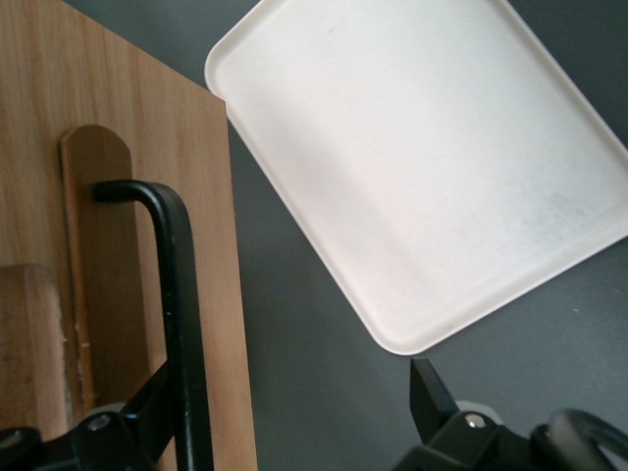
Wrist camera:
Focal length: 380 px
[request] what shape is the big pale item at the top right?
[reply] rectangle with rounded corners
[request] Which is further into the scene, the spot at pixel column 7, row 291 or the spot at pixel column 310, row 187?
[reply] The spot at pixel column 310, row 187.
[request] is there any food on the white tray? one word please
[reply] no
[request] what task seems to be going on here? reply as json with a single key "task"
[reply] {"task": "unclear, maybe handling a wooden object near a tray"}
[request] How far away does the spot at pixel column 323, row 435 sit from the point where this was shot? Round it.
[reply] 41 centimeters.
[request] Which is at a greater distance from the camera, the spot at pixel column 480, row 270 or the black bar handle at column 182, row 324?
[reply] The spot at pixel column 480, row 270.
[request] Can you measure the spot at pixel column 528, row 103 to the black bar handle at column 182, row 324? Round it.
[reply] 34 centimeters.
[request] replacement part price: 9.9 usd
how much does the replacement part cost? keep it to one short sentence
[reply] the replacement part costs 9.9 usd.
